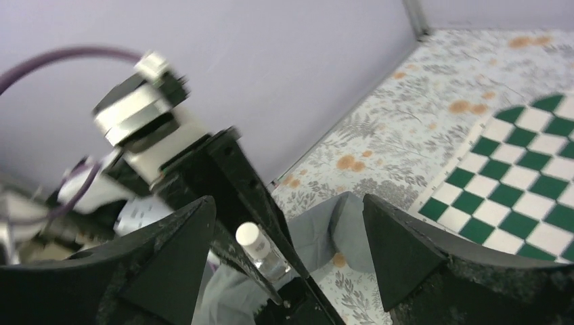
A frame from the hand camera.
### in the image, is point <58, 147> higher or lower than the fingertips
higher

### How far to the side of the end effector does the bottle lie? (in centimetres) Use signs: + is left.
1.2

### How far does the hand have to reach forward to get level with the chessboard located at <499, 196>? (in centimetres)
17.2

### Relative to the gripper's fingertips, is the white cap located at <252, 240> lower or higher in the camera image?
lower

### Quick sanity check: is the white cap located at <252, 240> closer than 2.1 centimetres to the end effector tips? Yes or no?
no

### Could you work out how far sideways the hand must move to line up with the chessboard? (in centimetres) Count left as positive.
-32.7

